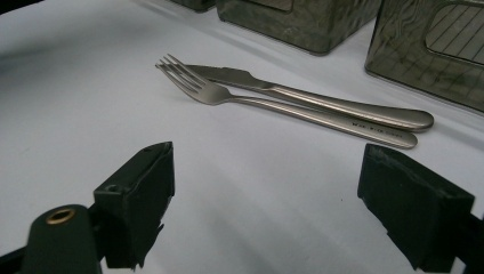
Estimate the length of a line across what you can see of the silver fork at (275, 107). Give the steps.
Real size ≈ 20.2 cm
Edge pixels: (163, 71), (399, 148)
Size in pixels = √((399 - 163)² + (148 - 71)²) = 248 px
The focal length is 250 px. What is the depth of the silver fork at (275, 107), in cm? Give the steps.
Depth = focal length × real size / size in pixels = 250 × 20.2 / 248 = 20.4 cm
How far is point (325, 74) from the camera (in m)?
0.203
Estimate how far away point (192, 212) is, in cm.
13.8
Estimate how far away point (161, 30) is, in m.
0.301
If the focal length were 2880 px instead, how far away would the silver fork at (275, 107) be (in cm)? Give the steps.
Depth = focal length × real size / size in pixels = 2880 × 20.2 / 248 = 234.6 cm
